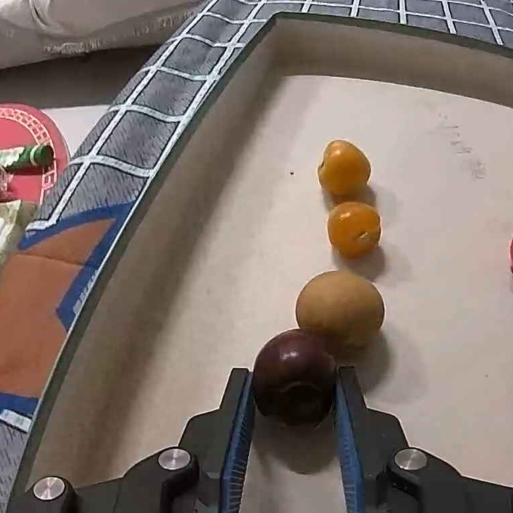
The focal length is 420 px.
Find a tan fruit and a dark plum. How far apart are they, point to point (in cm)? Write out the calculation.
Tan fruit: at (340, 310), depth ≈ 12.2 cm
Dark plum: at (293, 377), depth ≈ 11.0 cm
Difference in the image plane ≈ 2.2 cm
Depth difference = 12.2 - 11.0 = 1.2 cm
Straight-line distance = √(difference in the image plane² + depth difference²) = √(2.2² + 1.2²) = 2.5 cm
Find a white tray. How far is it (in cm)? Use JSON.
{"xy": [424, 136], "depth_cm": 19.4}
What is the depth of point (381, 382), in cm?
13.2
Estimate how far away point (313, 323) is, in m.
0.123
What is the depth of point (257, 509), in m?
0.113
